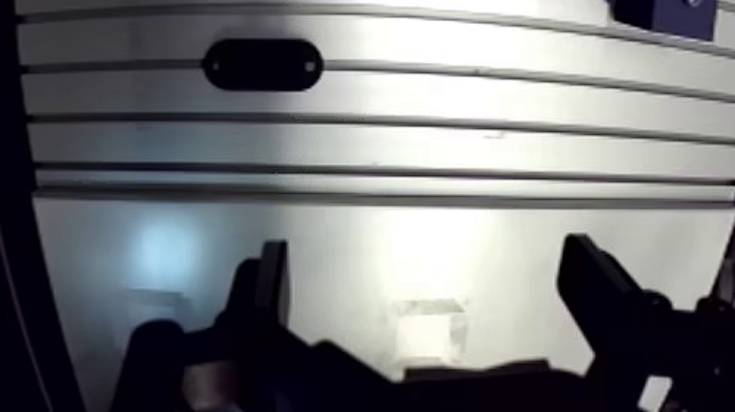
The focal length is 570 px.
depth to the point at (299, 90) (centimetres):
48
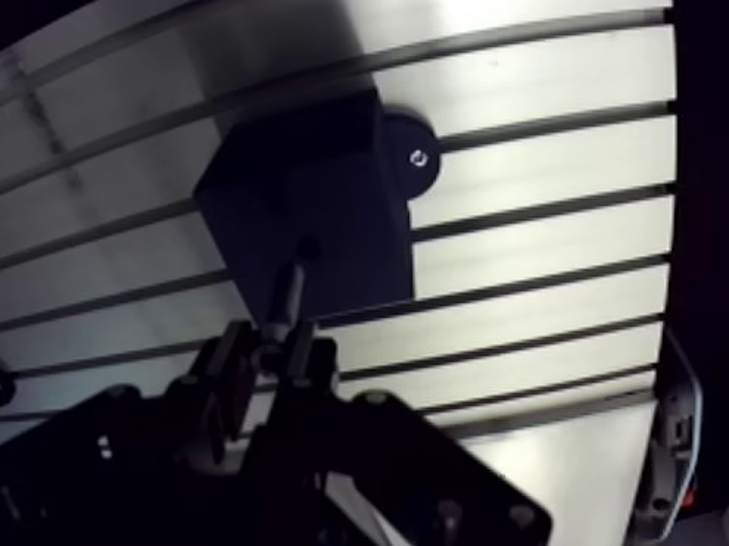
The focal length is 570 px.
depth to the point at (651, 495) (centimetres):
45
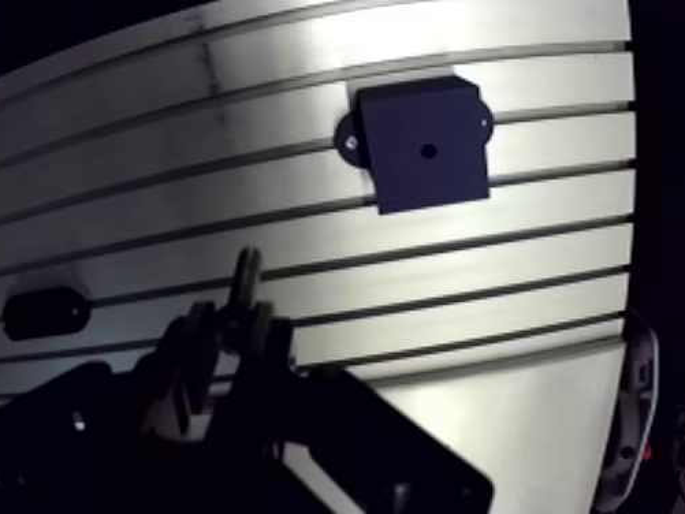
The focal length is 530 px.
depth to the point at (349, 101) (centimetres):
37
